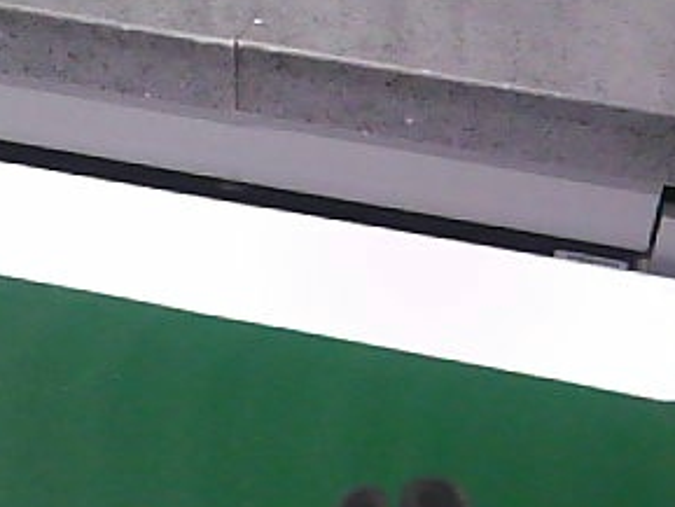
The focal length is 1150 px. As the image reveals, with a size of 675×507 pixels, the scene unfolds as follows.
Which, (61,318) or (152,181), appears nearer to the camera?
(61,318)

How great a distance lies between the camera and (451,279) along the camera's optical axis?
574 millimetres

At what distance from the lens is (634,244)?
0.591 metres

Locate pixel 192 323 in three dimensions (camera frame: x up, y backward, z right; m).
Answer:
(-0.026, -0.428, -0.053)

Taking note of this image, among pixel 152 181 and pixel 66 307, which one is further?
pixel 152 181

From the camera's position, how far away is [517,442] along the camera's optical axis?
15.06 inches

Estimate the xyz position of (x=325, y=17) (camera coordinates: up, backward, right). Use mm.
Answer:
(123, -603, -6)

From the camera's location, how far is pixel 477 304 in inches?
21.98

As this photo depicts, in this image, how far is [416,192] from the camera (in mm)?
602

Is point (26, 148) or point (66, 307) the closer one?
point (66, 307)

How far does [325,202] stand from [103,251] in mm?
121

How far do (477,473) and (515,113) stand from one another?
0.234 meters

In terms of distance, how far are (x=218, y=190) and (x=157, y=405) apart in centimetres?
25.4

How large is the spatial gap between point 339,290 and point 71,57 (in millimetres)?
183

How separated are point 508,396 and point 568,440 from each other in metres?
0.028

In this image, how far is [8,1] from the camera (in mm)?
592

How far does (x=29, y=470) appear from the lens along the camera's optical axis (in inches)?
14.31

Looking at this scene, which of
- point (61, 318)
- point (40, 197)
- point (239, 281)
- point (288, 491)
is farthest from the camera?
point (40, 197)

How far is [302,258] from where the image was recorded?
1.908 ft

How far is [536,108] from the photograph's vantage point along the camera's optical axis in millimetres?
551

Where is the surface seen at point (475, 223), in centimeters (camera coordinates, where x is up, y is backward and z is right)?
(1.6, -60.8, 7.3)

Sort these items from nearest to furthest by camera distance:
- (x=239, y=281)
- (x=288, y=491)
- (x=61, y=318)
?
(x=288, y=491) < (x=61, y=318) < (x=239, y=281)

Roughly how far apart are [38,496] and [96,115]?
30.3 cm
